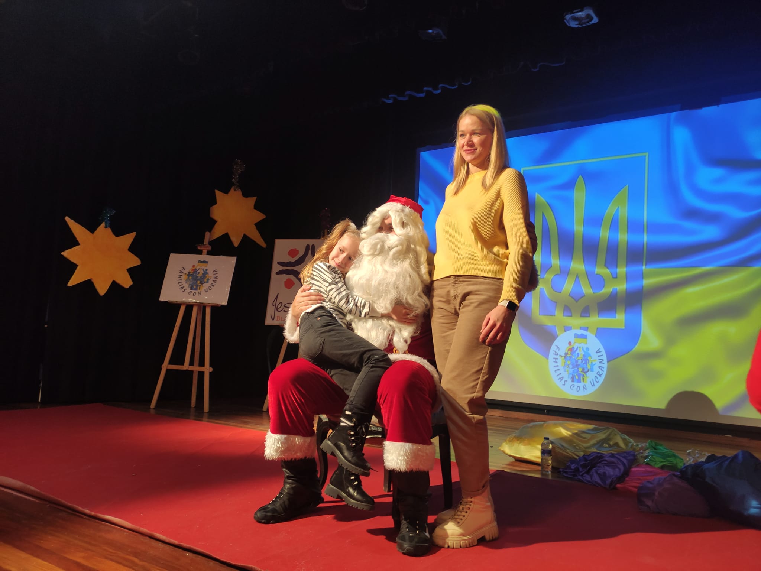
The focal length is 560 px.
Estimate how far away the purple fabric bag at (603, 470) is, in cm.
268.0
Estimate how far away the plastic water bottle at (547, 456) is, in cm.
288.7
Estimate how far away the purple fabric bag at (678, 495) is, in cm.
216.6
